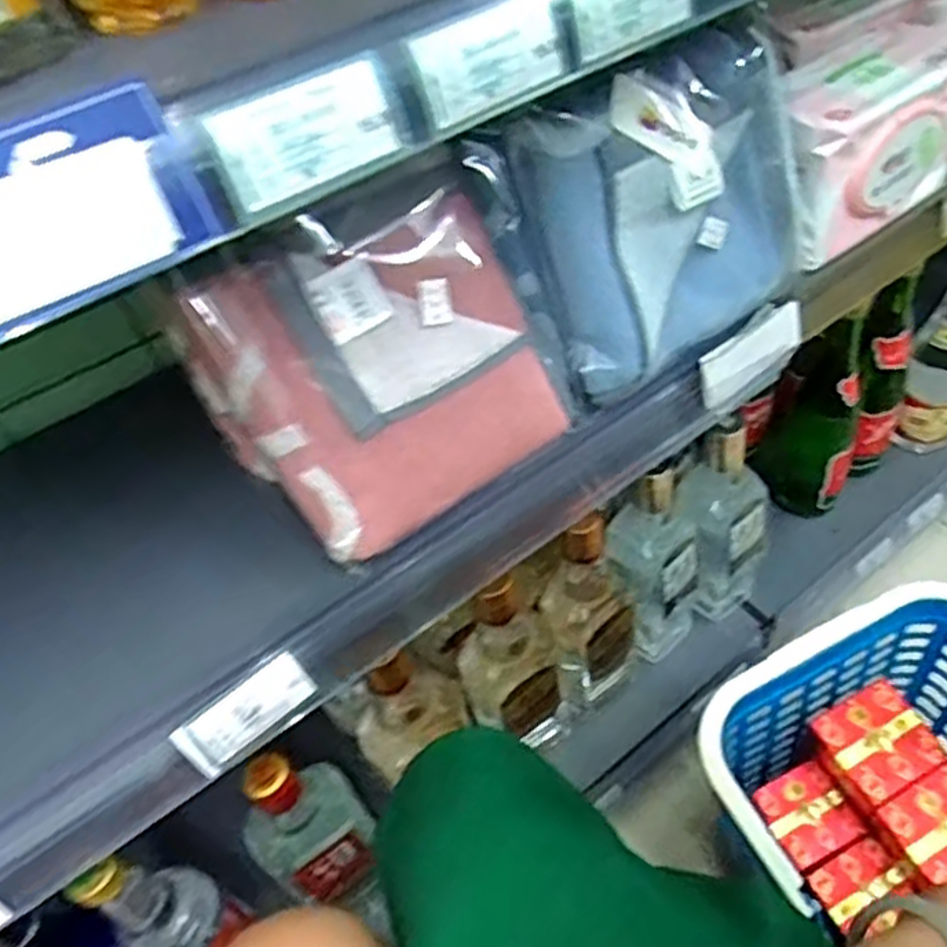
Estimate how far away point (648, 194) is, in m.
0.479
